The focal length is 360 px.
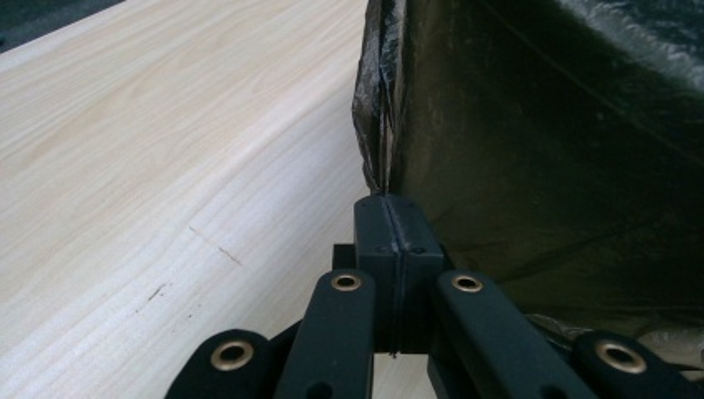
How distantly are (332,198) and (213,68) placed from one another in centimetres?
16.8

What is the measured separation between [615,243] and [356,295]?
72 mm

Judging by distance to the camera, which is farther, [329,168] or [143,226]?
[329,168]

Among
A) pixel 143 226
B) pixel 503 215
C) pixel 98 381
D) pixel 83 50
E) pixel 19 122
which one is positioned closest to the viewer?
pixel 503 215

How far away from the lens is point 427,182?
150 mm

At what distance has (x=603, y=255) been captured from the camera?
9.5cm

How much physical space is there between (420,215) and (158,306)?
181 millimetres

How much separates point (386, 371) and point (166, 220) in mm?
171

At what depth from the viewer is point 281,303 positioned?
222 millimetres

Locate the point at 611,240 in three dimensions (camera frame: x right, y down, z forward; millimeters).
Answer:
(68, 11, 93)

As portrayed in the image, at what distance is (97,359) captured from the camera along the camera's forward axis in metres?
0.193

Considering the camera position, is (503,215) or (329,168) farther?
(329,168)

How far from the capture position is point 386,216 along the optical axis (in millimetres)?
105

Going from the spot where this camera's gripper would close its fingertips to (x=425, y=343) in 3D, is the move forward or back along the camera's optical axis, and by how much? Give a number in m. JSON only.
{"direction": "back", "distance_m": 0.030}

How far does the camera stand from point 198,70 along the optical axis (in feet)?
1.040

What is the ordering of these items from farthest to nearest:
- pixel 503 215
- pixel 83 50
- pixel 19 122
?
pixel 83 50, pixel 19 122, pixel 503 215

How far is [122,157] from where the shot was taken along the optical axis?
26.1 cm

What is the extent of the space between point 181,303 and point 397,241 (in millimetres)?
177

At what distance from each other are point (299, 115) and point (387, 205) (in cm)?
20.7

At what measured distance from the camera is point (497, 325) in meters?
0.060

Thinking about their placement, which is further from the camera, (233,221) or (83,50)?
(83,50)

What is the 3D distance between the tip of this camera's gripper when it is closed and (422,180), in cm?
4.6

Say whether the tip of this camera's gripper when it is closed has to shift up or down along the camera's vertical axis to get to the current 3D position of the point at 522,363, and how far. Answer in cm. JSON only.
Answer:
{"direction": "down", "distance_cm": 1.7}

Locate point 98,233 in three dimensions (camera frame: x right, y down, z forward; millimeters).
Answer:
(-162, 22, 230)

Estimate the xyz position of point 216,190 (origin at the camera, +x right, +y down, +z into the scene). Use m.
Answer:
(-0.096, -0.006, 0.257)

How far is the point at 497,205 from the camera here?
0.403 ft

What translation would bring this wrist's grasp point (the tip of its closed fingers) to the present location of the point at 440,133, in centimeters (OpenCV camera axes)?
(2.2, -3.0, 1.8)
